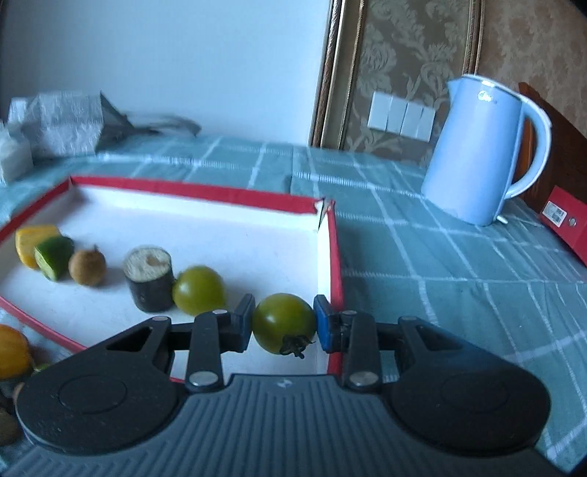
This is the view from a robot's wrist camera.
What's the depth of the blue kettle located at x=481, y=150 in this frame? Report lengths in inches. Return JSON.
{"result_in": 12.8}
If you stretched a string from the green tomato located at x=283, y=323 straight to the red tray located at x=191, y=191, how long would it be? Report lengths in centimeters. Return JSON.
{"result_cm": 19.4}
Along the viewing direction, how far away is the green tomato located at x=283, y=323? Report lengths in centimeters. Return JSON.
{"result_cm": 12.2}
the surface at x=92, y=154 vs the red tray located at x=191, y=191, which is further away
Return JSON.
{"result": "surface at x=92, y=154"}
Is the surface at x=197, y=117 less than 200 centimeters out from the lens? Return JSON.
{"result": true}
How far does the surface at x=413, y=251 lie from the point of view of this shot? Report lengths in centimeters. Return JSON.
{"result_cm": 27.8}
